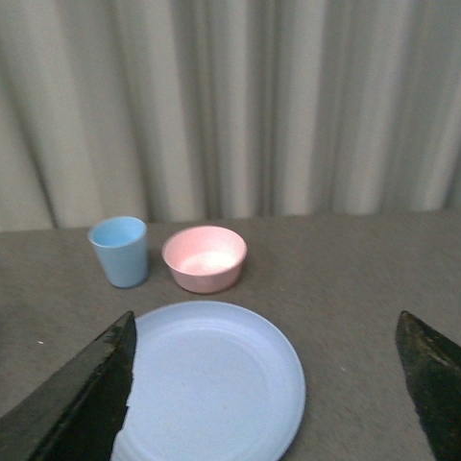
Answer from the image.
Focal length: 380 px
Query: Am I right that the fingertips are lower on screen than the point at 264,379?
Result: No.
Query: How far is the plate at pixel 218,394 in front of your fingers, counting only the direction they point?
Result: Still 18.7 cm.
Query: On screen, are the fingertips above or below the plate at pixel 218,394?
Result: In the 2D image, the fingertips are above the plate at pixel 218,394.
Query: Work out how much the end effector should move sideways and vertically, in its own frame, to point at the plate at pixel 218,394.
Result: You'd move 1.9 cm to the left and 27.5 cm down.
